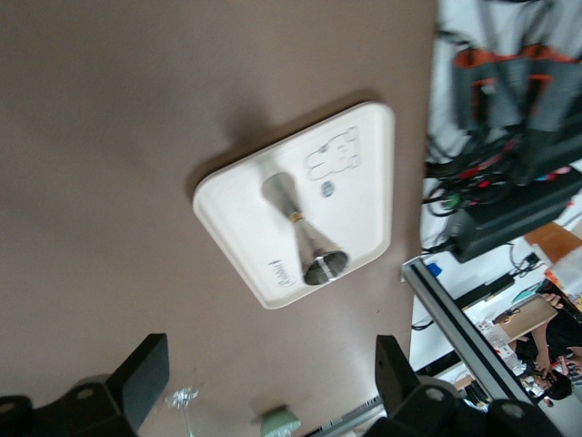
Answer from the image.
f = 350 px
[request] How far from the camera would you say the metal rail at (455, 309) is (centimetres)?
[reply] About 61.2 centimetres.
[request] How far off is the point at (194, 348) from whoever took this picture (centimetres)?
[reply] About 57.6 centimetres from the camera.
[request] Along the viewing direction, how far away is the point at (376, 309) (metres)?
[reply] It's 0.790 metres away.
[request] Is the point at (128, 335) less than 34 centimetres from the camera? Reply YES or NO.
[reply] NO
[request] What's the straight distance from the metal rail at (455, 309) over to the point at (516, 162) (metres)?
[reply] That's roughly 0.263 metres.
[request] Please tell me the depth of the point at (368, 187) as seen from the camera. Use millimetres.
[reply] Its depth is about 447 millimetres.
